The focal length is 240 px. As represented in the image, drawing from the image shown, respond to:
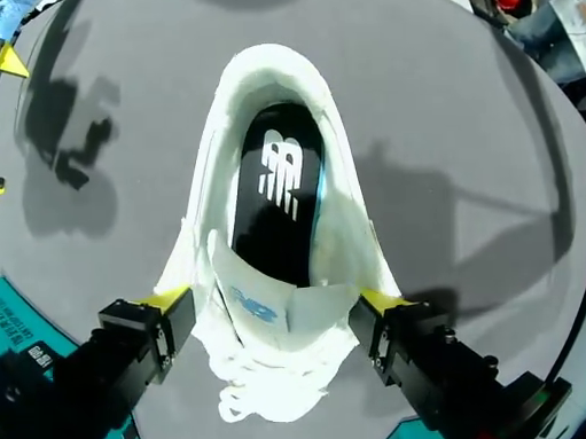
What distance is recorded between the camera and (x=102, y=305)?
0.211m

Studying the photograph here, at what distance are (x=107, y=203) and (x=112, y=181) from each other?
0.025 metres

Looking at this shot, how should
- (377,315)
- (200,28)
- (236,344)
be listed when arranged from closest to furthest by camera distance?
1. (377,315)
2. (236,344)
3. (200,28)

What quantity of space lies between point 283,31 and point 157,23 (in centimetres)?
16.0

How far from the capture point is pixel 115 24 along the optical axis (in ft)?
0.588

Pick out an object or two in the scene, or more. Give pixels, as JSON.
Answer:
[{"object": "tongue", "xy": [276, 302]}]

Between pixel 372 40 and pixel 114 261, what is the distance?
0.363 metres

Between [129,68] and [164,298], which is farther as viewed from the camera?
[129,68]

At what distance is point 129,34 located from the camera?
0.183m

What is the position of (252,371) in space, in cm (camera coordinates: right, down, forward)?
(-2.5, 10.0, 13.5)

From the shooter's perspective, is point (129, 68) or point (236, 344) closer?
point (236, 344)

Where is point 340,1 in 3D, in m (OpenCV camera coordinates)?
(0.058, -0.244, 0.188)

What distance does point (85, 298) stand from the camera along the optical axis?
210 millimetres

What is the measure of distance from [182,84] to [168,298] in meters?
0.204

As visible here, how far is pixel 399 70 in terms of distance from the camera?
0.648 ft

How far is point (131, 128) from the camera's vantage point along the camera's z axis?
0.196 m

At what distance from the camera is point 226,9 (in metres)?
0.186

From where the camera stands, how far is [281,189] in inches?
6.28
